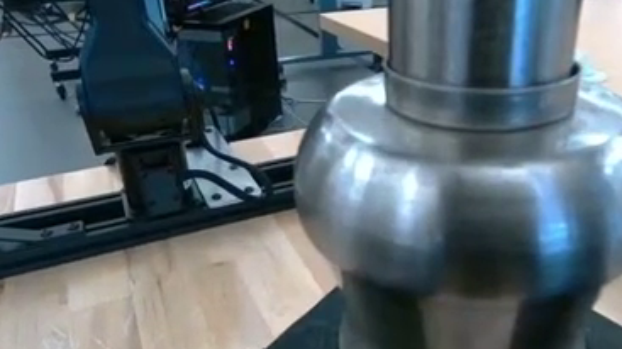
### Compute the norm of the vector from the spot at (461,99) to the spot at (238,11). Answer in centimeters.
I'd say 259.0 centimeters.

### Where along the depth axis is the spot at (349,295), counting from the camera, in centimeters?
I'd say 6.8 centimeters.

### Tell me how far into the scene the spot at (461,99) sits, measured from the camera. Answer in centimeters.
Approximately 5.6 centimeters.

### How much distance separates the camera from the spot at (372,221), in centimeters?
Its depth is about 5.9 centimeters.

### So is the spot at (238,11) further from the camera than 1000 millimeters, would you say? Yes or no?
Yes.

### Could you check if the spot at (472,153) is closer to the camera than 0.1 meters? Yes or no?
Yes.

